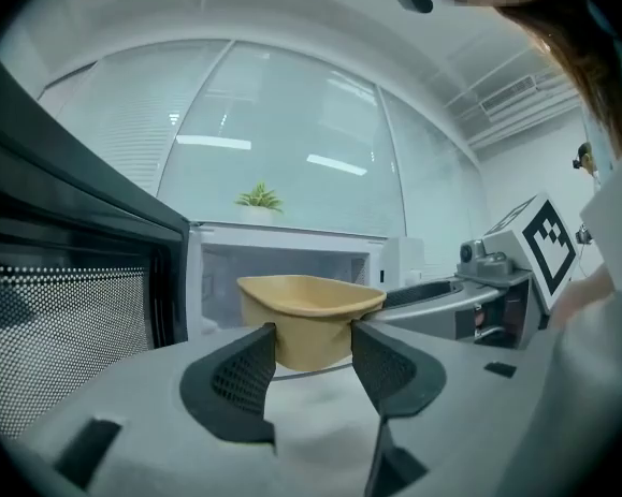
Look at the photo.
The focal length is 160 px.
- What's the as-the-crow-flies distance from pixel (432,162) to pixel (205,218) (cm)?
- 148.0 cm.
- What's the as-the-crow-flies distance from pixel (419,200) to pixel (326,104) (cm)?
- 74.9 cm.
- What's the as-the-crow-flies distance from pixel (377,191) to pixel (258,149) (cm)?
- 55.1 cm.
- How far is pixel (432,162) from where the picture was taken (cm)?
- 98.2 cm.
- What's the camera depth reading for pixel (258,149) (cm)?
- 52.7 cm.
- Where along the depth axis is pixel (326,104), counting from the camera (cm)?
- 66.4 cm.
- From where this photo was taken, how far away is pixel (205,218) (cm)?
- 45.0 cm.
- Which is the far one, pixel (377,191) or pixel (419,200)?
- Pixel (419,200).
